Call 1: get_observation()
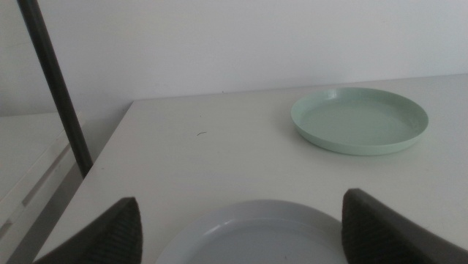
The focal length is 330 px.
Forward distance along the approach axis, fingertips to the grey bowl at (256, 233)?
17.3cm
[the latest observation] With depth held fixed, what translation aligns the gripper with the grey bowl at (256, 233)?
right 1.9cm / down 14.1cm
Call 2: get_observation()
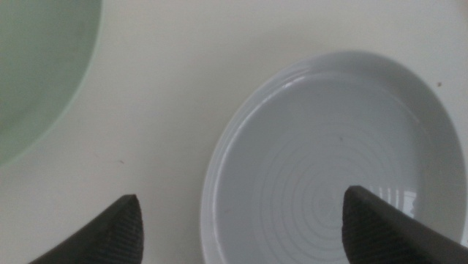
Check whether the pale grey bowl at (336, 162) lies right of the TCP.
yes
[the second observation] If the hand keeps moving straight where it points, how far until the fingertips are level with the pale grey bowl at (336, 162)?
9.4cm
